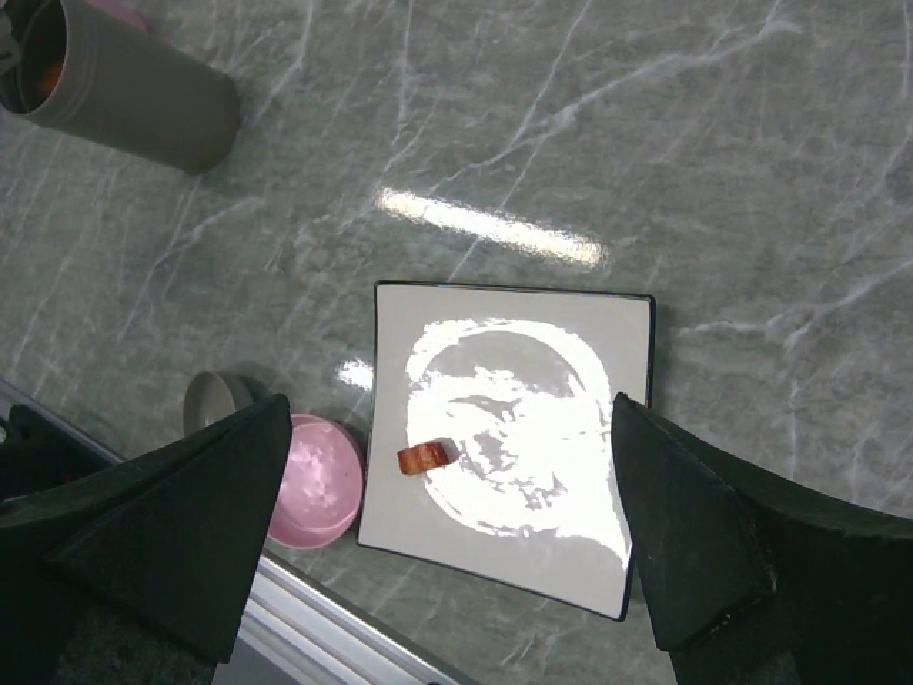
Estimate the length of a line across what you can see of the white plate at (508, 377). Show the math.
True size ≈ 20.9 cm
Opposite edges: (496, 578), (516, 292)
Size in pixels = √((516 - 496)² + (578 - 292)²) = 287 px
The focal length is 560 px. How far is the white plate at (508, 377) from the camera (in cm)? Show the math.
Depth = focal length · true size / size in pixels = 560 · 20.9 / 287 = 40.8 cm
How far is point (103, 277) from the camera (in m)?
0.625
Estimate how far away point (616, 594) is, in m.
0.365
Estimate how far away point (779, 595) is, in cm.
6.8
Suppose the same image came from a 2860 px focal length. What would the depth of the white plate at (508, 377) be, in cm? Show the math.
Depth = focal length · true size / size in pixels = 2860 · 20.9 / 287 = 208.3 cm
